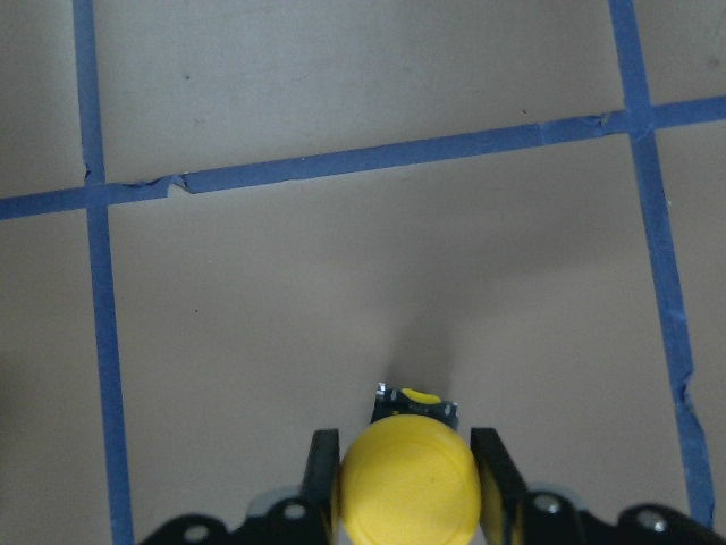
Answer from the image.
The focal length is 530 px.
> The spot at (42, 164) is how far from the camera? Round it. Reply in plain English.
Along the camera's viewing axis, the spot at (42, 164) is 25 cm out.
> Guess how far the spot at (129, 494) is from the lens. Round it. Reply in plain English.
In camera coordinates, the spot at (129, 494) has a depth of 23 cm.
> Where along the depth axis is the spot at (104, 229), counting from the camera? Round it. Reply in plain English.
The estimated depth of the spot at (104, 229) from the camera is 24 cm.
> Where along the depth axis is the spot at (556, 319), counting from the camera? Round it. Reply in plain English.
The distance from the camera to the spot at (556, 319) is 22 cm.
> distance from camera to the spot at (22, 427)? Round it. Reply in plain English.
The distance between the camera and the spot at (22, 427) comes out to 24 cm.
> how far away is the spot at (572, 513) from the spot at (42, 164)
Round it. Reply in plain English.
Between the spot at (42, 164) and the spot at (572, 513), the distance is 26 cm.
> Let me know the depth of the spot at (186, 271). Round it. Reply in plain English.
The image puts the spot at (186, 271) at a depth of 24 cm.
